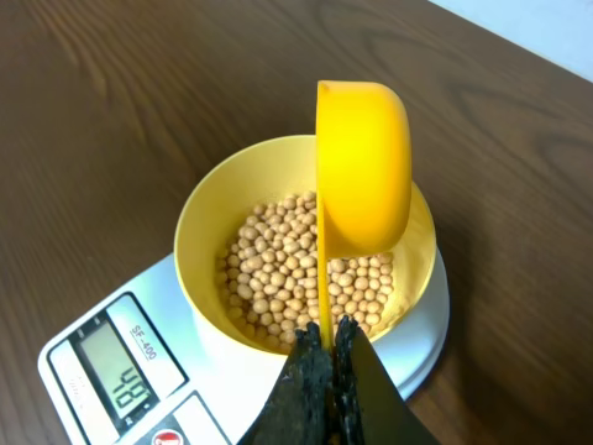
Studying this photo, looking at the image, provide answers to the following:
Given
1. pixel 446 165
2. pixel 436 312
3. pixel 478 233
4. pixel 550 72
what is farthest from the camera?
pixel 550 72

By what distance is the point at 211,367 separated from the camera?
0.21m

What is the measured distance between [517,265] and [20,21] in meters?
0.54

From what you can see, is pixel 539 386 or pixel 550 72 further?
pixel 550 72

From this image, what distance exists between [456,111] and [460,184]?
82mm

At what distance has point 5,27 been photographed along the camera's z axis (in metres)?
0.44

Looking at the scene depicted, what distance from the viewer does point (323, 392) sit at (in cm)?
6.7

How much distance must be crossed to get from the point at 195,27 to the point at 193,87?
0.10 m

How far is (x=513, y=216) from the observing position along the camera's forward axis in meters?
0.28

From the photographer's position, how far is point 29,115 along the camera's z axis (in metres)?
0.36

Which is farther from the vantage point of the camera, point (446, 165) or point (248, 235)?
point (446, 165)

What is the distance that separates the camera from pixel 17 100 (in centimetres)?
37.5

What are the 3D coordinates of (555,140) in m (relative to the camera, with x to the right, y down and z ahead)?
(0.216, -0.069, 0.320)

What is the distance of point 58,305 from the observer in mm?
262

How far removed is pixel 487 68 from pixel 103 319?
1.260ft

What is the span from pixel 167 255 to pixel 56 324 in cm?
7.7

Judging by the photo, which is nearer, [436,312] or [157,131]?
[436,312]

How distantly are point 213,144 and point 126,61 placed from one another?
0.496 feet

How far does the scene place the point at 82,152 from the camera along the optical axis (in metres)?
0.34

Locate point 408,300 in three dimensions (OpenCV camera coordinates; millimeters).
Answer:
(49, 34, 173)

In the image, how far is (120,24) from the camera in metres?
0.44

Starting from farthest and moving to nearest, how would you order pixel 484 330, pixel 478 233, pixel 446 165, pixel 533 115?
pixel 533 115 > pixel 446 165 > pixel 478 233 > pixel 484 330

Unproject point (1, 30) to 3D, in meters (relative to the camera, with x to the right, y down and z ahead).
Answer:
(-0.311, -0.203, 0.438)
